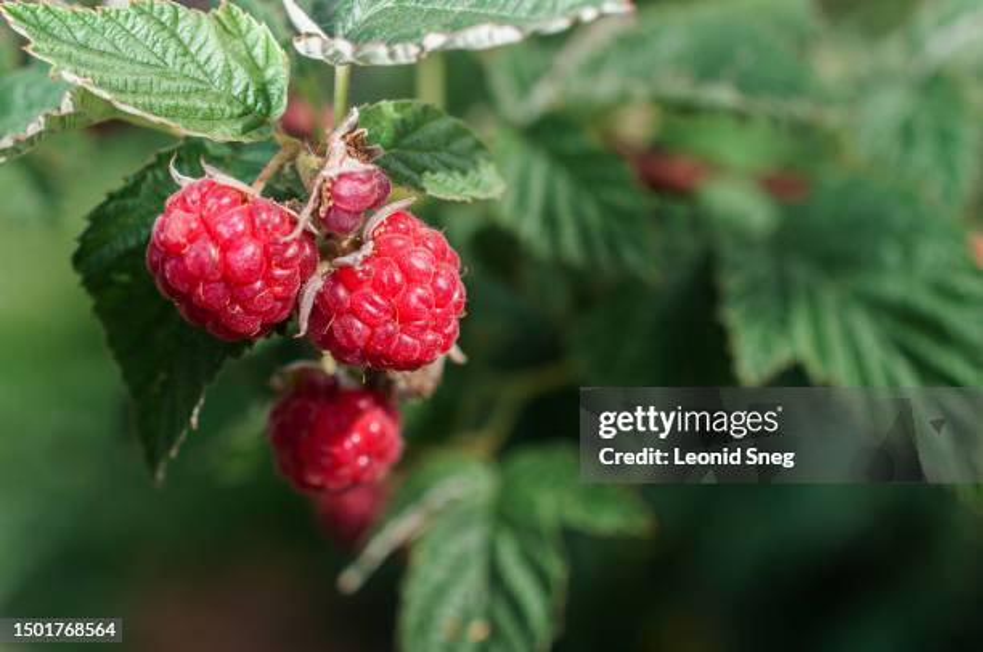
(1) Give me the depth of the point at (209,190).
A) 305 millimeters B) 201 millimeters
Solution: B)
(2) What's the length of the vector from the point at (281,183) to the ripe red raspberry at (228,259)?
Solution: 16 millimeters
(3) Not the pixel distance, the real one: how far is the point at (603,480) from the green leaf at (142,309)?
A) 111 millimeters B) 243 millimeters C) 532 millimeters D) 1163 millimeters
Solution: A)
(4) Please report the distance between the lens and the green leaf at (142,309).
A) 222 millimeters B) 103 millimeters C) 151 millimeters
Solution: A)
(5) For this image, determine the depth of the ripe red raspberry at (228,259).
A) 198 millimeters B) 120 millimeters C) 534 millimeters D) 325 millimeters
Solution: A)
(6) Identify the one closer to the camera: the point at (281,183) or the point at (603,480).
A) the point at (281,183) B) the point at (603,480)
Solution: A)
